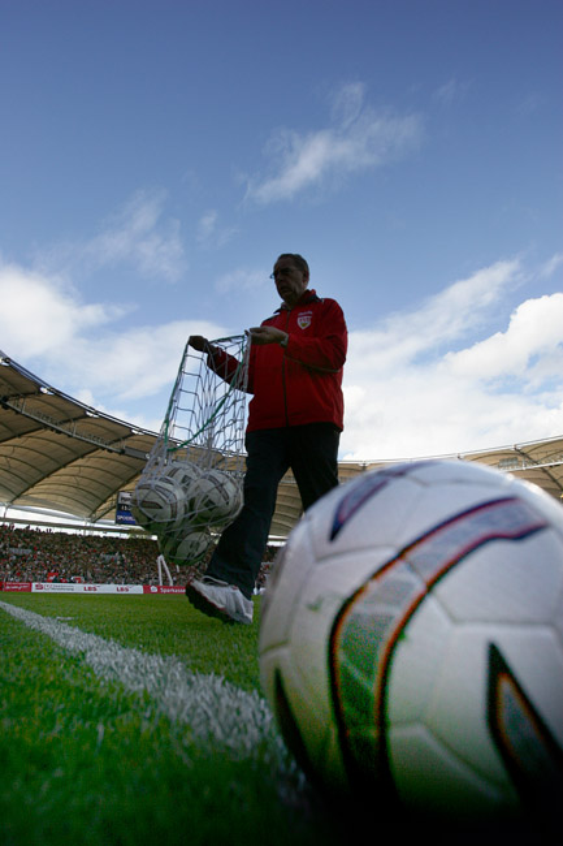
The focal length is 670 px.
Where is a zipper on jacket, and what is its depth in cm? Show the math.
Location: (285, 372)
Edges: (286, 424), (289, 309)
Size in the image = √((289 − 286)² + (424 − 309)²) = 115 px
Actual size ≈ 51.5 cm
Distance from the camera = focal length × actual size ÷ size in the image = 670 × 51.5 ÷ 115 = 300.0 cm
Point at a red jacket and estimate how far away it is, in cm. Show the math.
Location: (299, 367)
Edges: (277, 427), (324, 300)
Size in the image = √((324 − 277)² + (427 − 300)²) = 135 px
Actual size ≈ 60.1 cm
Distance from the camera = focal length × actual size ÷ size in the image = 670 × 60.1 ÷ 135 = 298.3 cm
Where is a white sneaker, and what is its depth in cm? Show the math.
Location: (220, 600)
Edges: (187, 585), (251, 614)
Size in the image = √((251 − 187)² + (614 − 585)²) = 70 px
Actual size ≈ 29.0 cm
Distance from the camera = focal length × actual size ÷ size in the image = 670 × 29.0 ÷ 70 = 277.6 cm
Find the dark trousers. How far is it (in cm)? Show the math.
Location: (263, 493)
Edges: (221, 578), (317, 423)
Size in the image = √((317 − 221)² + (578 − 423)²) = 182 px
Actual size ≈ 78.8 cm
Distance from the camera = focal length × actual size ÷ size in the image = 670 × 78.8 ÷ 182 = 290.1 cm
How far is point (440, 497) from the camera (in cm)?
121.9
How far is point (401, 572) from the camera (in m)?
1.167
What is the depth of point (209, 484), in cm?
326.4
